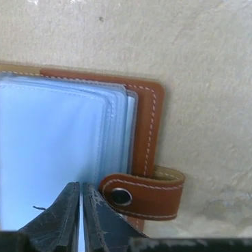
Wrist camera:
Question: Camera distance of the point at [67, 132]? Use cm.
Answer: about 13.9 centimeters

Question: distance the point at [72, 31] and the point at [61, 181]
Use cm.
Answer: about 7.2 centimeters

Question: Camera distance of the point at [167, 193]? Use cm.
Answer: about 13.3 centimeters

